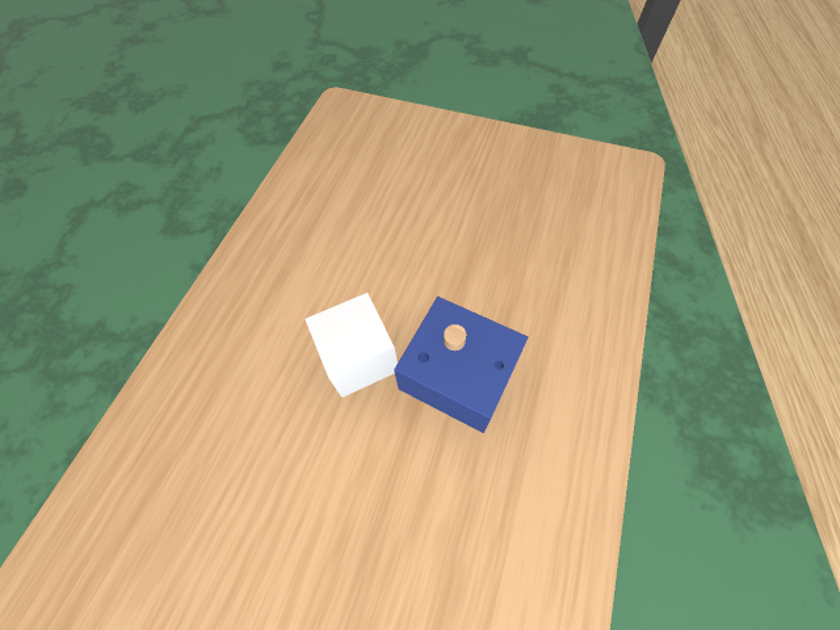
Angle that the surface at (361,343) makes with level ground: 0 degrees
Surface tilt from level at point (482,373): 0 degrees
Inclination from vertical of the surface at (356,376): 0 degrees
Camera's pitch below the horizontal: 63 degrees
